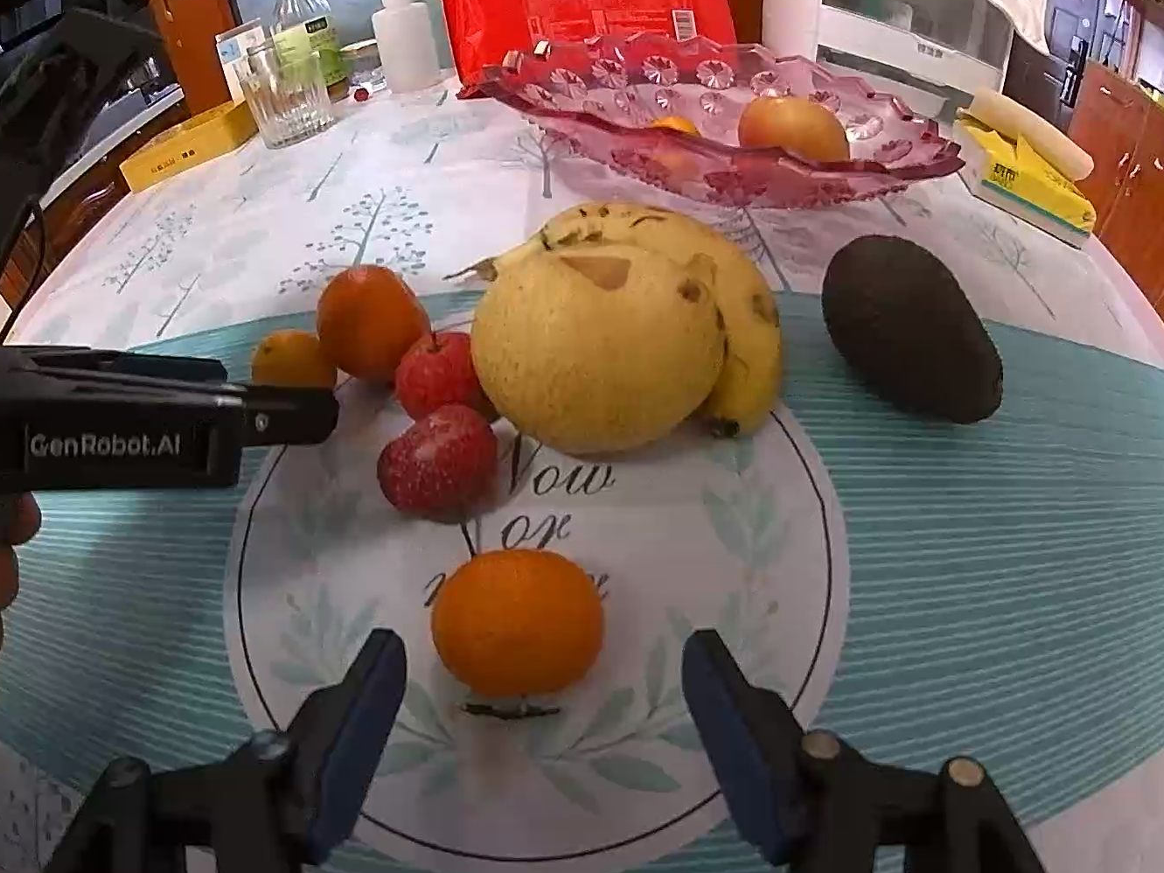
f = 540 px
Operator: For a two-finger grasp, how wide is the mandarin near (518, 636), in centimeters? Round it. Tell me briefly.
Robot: The mandarin near (518, 636) is approximately 4 centimeters in width.
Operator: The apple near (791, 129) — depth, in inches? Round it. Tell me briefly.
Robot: The apple near (791, 129) sits 8 inches from the camera.
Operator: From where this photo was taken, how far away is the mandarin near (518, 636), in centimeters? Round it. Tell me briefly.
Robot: The depth of the mandarin near (518, 636) is 11 centimeters.
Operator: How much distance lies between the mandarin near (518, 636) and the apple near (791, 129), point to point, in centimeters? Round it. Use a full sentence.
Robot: A straight line from the mandarin near (518, 636) to the apple near (791, 129) would be 28 centimeters long.
